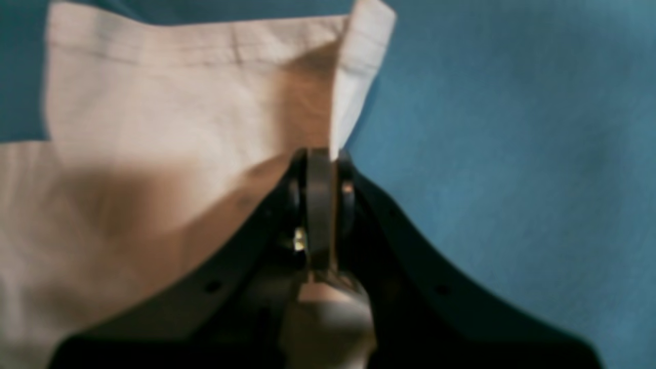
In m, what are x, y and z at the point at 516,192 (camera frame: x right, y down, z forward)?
(0.073, 0.003, 0.108)

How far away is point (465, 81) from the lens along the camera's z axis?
108 mm

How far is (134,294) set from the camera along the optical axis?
0.441 ft

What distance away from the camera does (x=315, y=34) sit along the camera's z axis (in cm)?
11.7

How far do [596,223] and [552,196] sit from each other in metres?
0.019

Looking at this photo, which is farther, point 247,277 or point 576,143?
point 576,143

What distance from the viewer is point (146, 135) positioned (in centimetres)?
13.1

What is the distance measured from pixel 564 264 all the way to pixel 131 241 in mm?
187

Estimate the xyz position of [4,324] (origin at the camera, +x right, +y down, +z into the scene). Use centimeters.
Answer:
(-16.0, 6.9, 13.5)

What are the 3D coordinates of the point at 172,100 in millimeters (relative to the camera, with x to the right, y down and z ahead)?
(-72, -39, 130)

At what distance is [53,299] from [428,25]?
8.41 inches

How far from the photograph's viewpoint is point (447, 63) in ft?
0.357

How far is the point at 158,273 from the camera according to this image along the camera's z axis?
0.436ft

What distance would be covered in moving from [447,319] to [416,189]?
6.9 centimetres

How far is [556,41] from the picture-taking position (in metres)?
0.103

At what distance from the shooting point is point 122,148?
0.433ft

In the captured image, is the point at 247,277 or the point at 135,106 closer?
the point at 247,277

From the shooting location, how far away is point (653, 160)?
101 mm

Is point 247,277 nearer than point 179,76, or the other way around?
point 247,277

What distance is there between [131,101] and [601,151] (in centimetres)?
19.9
